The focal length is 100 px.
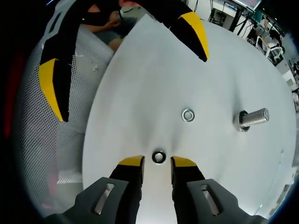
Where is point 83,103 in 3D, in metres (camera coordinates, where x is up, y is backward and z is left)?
(0.022, -0.175, 0.149)

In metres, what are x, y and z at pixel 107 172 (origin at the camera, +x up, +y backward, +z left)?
(-0.094, -0.126, 0.072)

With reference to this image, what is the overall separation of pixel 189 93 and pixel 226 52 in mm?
177

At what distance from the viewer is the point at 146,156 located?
0.128m

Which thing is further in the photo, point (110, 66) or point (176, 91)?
point (110, 66)

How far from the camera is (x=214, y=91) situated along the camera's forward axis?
141 millimetres

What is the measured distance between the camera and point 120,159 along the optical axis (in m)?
0.130

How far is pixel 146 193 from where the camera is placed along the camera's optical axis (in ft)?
0.374

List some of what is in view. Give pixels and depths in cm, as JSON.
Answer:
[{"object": "washer", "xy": [159, 157], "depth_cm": 12.6}]

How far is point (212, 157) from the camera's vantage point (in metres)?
0.118

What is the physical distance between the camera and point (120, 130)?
140 millimetres

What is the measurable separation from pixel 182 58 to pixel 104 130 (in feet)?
0.617

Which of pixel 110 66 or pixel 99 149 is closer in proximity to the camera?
pixel 99 149

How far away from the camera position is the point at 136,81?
0.156 metres

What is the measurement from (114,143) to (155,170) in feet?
0.236

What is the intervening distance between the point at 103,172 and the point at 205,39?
21.4 cm

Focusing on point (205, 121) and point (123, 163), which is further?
point (205, 121)

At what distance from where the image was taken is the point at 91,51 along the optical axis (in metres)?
0.141
